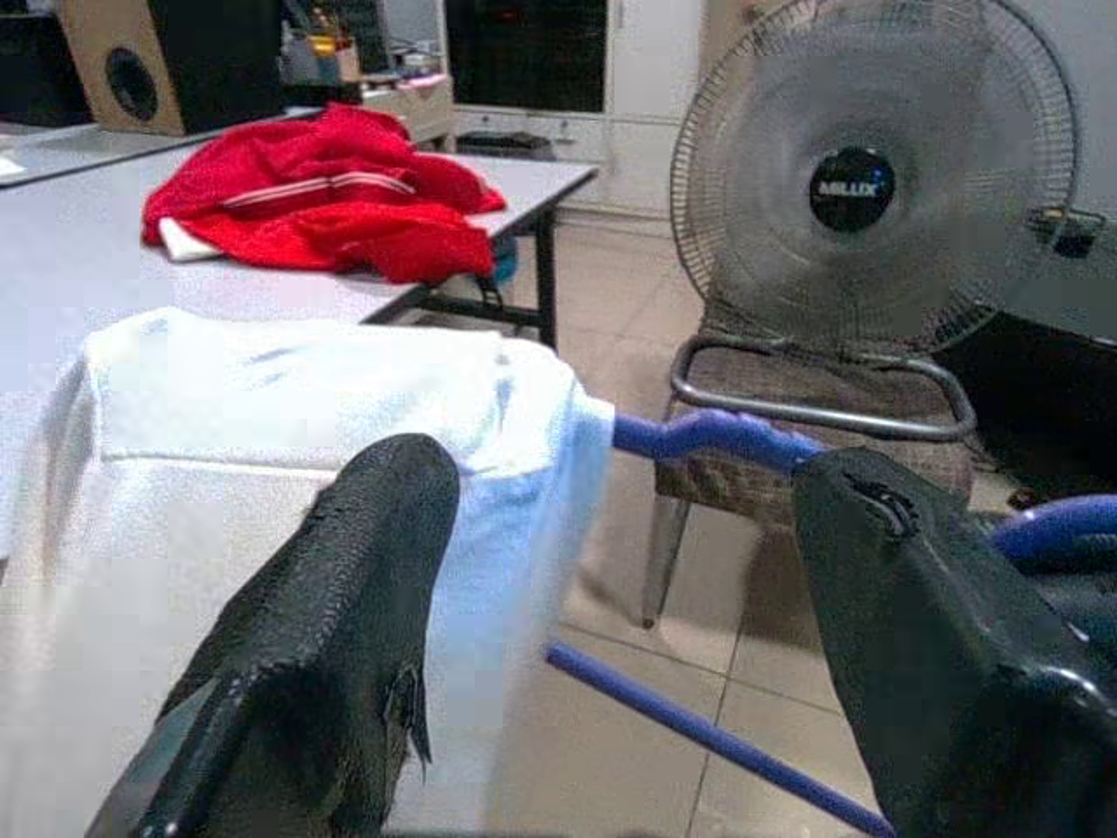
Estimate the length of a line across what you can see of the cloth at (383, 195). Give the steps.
Physical size ≈ 36.0 cm
Edges: (178, 171), (502, 209)
Size in the image = √((502 − 178)² + (209 − 171)²) = 326 px
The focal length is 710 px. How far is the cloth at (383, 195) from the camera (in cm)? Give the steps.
Depth = focal length × physical size ÷ size in the image = 710 × 36.0 ÷ 326 = 78.4 cm
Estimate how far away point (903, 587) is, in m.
0.068
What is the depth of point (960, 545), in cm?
6.8
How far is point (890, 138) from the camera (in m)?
0.833
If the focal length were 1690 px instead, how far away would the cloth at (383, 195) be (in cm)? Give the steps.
Depth = focal length × physical size ÷ size in the image = 1690 × 36.0 ÷ 326 = 186.6 cm
